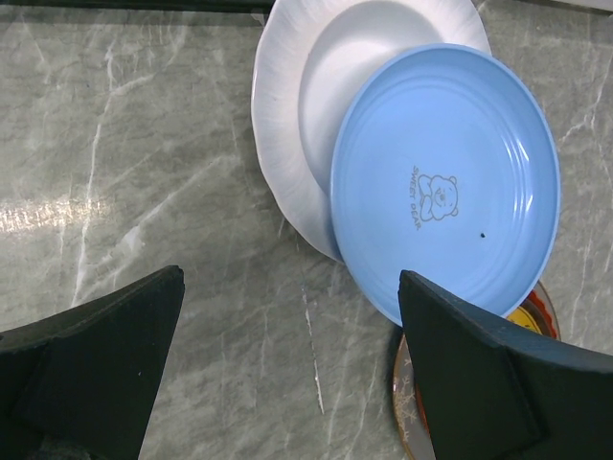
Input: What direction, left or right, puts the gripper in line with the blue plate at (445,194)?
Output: right
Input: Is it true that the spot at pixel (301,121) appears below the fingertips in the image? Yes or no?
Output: no
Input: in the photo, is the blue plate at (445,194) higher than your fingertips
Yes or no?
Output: yes
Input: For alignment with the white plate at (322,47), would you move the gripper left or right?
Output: right
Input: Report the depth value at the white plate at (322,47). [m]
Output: 0.233
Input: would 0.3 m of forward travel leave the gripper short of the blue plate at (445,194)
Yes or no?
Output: no
